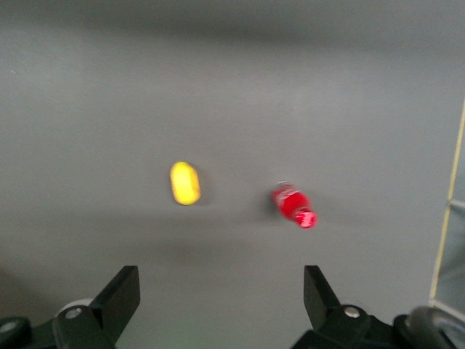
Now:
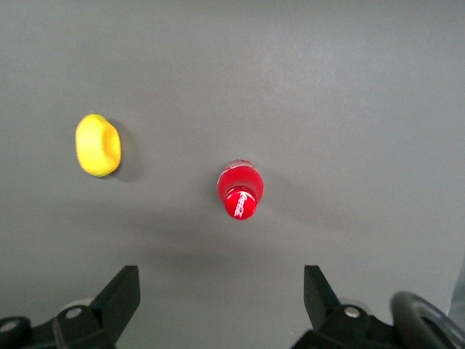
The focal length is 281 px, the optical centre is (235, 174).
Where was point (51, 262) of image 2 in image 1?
[153, 267]
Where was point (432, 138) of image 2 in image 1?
[416, 155]
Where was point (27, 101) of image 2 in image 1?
[130, 156]
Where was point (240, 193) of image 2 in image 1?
[307, 213]
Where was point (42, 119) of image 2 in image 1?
[141, 167]
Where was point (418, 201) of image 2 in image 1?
[410, 200]
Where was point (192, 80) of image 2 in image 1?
[246, 131]
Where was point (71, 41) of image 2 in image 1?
[159, 112]
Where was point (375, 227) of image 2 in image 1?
[381, 221]
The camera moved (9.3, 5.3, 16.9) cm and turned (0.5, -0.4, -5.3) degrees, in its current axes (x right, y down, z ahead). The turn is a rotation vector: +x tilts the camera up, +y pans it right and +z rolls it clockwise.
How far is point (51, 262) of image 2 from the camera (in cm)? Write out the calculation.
Match in image 1: (153, 267)
Lens distortion: small
Without the rotation = (153, 267) rotated by (-0.5, 0.4, 5.3) degrees = (147, 262)
Parallax in x = 147 - 51 = 96 px
Pixels from centre = 147 - 235 = -88 px
Depth = (focal length * move right - pixels from centre * move ahead) / parallax = (281 * 9.3 - (-88) * 16.9) / 96 = (2613.3 - (-1487.2)) / 96 = 4100.5 / 96 = 42.7 cm
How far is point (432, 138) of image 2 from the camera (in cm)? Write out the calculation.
Match in image 1: (416, 155)
Lens distortion: small
Without the rotation = (416, 155) rotated by (-0.5, 0.4, 5.3) degrees = (420, 174)
Parallax in y = 174 - 138 = 36 px
Pixels from centre = 174 - 174 = 0 px
Depth = (focal length * move down - pixels from centre * move ahead) / parallax = (281 * 5.3 - 0 * 16.9) / 36 = (1489.3 - 0) / 36 = 1489.3 / 36 = 41.4 cm
